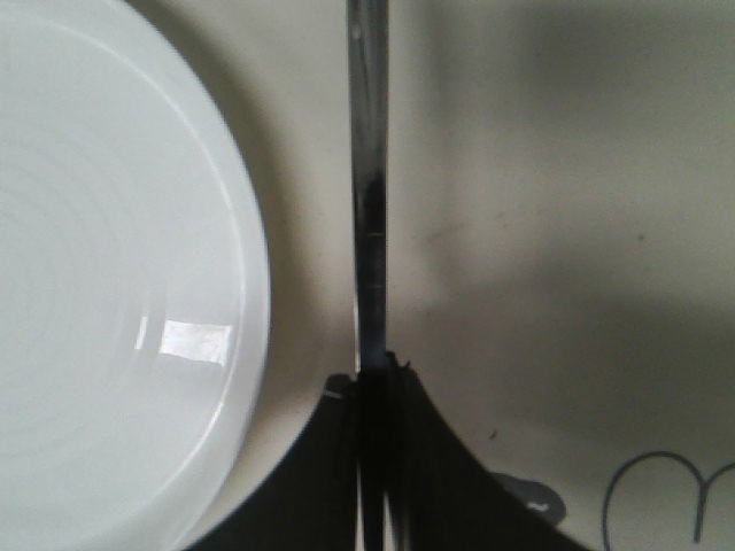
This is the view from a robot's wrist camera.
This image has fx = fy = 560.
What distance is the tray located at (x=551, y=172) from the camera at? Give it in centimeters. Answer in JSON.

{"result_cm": 14.9}

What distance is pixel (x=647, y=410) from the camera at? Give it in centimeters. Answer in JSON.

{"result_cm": 14.9}

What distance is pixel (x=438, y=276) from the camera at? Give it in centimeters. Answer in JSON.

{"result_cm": 15.2}

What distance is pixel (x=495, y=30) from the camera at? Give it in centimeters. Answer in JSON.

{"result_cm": 14.8}

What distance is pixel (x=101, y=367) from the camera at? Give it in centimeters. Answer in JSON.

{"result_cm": 16.1}

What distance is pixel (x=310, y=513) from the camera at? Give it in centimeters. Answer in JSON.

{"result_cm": 6.8}

